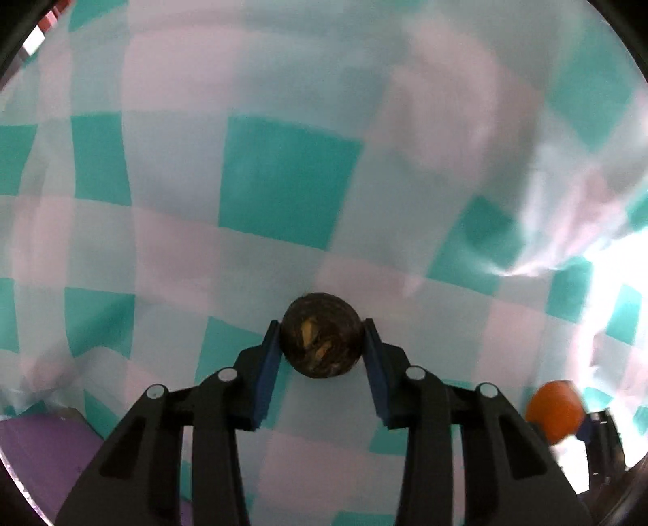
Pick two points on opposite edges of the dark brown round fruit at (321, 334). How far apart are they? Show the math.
True size ≈ 4.0 cm
Edge pixels: (319, 378), (324, 292)
Apparent size = sqrt((324 - 319)^2 + (378 - 292)^2) = 86 px
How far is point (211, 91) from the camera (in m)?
0.067
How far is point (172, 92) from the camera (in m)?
0.065
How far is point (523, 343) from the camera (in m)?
0.125
